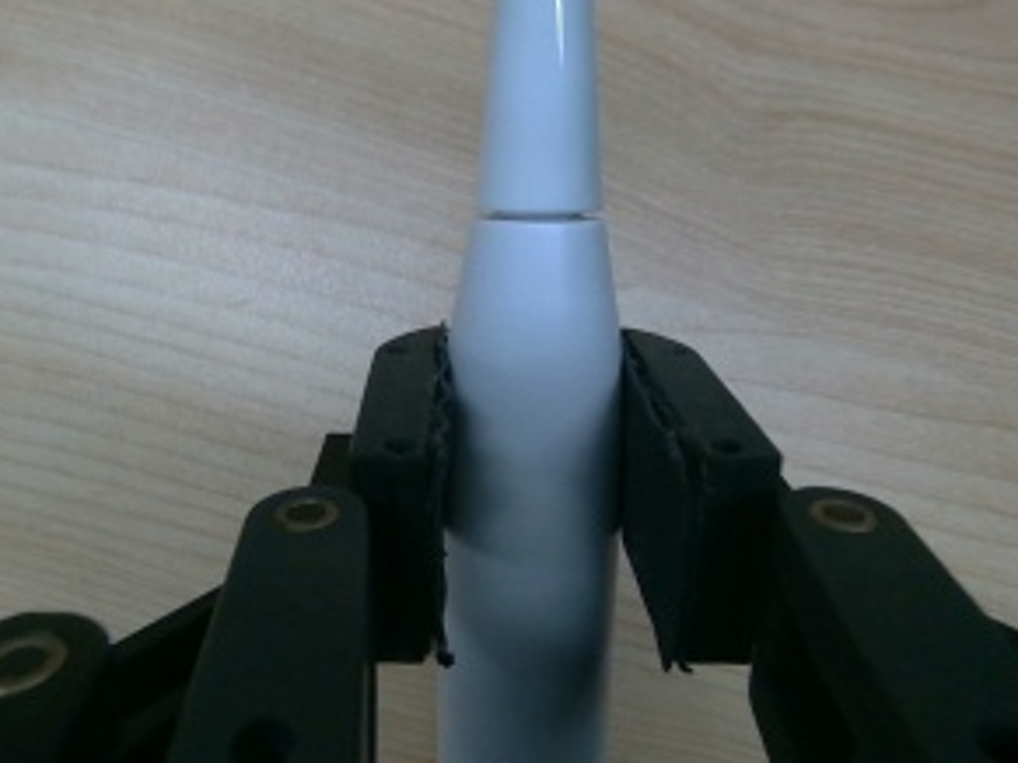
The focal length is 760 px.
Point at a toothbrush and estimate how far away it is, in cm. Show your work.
Location: (533, 327)
Opposite edges: (449, 341), (617, 345)
Span in the image = √((617 - 449)² + (345 - 341)²) = 168 px
True span ≈ 2.0 cm
Depth = focal length × true span / span in the image = 760 × 2.0 / 168 = 9.0 cm
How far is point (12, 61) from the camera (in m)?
0.175
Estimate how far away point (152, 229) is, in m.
0.171
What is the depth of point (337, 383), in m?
0.167
